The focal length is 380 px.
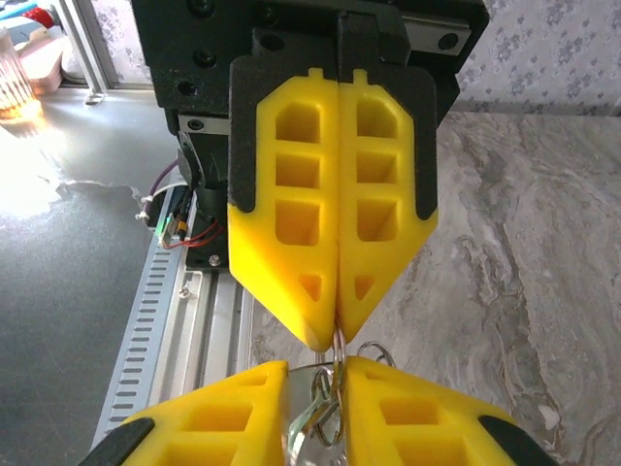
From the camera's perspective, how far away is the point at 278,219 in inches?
3.55

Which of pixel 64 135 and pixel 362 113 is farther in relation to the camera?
pixel 64 135

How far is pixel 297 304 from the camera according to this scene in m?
0.085

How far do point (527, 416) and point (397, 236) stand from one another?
14.62 inches

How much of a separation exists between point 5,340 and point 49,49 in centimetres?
57.6

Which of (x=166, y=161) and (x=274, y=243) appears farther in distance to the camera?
(x=166, y=161)

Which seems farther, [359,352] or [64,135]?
[64,135]

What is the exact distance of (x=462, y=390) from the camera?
373 millimetres

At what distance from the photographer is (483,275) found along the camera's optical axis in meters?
0.464

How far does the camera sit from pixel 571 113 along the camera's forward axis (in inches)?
30.72

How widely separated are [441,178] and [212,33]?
0.525 meters

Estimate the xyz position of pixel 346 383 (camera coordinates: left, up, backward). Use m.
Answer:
(-0.008, -0.033, -0.083)

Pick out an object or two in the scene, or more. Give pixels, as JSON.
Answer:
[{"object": "pale silvery key", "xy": [307, 419]}]

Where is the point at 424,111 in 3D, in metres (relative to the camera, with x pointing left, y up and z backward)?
(-0.029, 0.031, -0.097)

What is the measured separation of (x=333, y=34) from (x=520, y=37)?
0.716 metres

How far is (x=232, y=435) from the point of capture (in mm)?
60

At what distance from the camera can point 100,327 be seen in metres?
0.394

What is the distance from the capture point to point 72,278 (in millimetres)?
428
